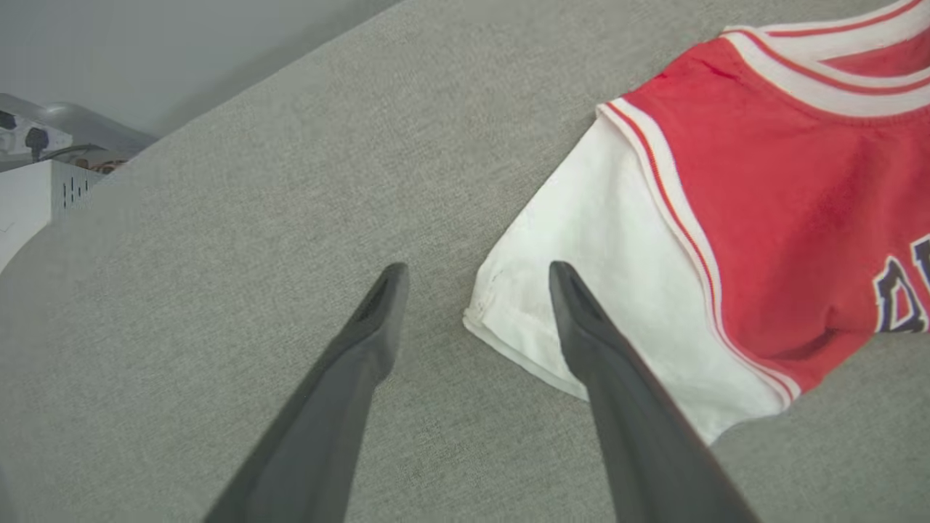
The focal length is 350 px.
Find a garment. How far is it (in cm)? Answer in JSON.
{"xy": [731, 209], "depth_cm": 16.6}
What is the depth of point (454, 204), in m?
0.188
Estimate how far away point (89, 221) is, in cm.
22.2
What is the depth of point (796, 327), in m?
0.149
